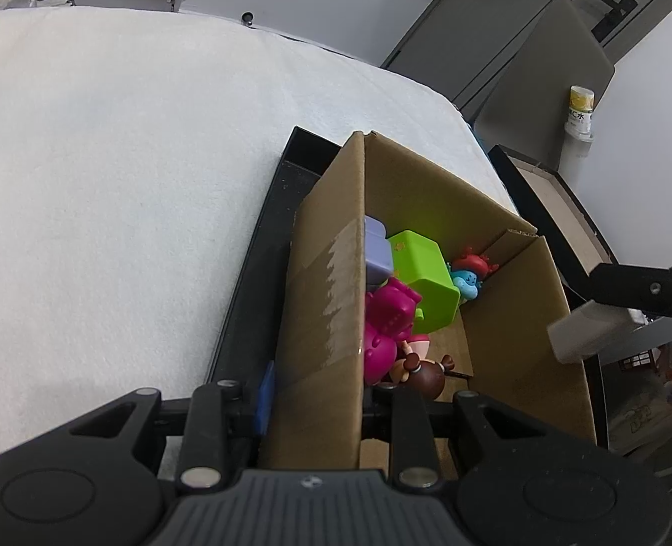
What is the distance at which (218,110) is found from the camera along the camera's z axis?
0.893 ft

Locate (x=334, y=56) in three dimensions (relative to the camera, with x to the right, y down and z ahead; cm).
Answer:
(0.2, -28.3, 43.0)

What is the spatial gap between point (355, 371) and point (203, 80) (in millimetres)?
294

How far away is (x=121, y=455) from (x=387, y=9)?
5.177ft

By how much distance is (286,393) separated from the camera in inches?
5.56

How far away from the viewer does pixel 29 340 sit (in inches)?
5.13

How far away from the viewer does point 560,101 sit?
2.196 ft

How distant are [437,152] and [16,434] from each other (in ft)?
1.520

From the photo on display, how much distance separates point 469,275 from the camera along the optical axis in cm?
24.2

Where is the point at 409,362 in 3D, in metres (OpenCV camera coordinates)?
(0.039, 0.046, 0.188)

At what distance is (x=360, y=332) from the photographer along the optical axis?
4.27 inches

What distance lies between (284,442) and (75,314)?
11.9 cm

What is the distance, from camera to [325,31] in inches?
48.83

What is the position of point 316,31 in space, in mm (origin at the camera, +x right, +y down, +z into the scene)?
(-61, -944, 1235)

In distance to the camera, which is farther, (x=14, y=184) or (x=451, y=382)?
(x=451, y=382)

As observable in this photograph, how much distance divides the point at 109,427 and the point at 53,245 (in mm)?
137

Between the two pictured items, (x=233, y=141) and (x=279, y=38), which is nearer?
(x=233, y=141)

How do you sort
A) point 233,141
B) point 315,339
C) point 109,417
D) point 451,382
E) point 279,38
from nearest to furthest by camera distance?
1. point 109,417
2. point 315,339
3. point 451,382
4. point 233,141
5. point 279,38

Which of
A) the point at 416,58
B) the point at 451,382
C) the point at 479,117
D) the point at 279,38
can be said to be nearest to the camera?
the point at 451,382

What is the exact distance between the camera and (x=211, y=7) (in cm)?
101.9

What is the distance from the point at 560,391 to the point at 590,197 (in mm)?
850

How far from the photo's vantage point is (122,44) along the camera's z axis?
254 millimetres
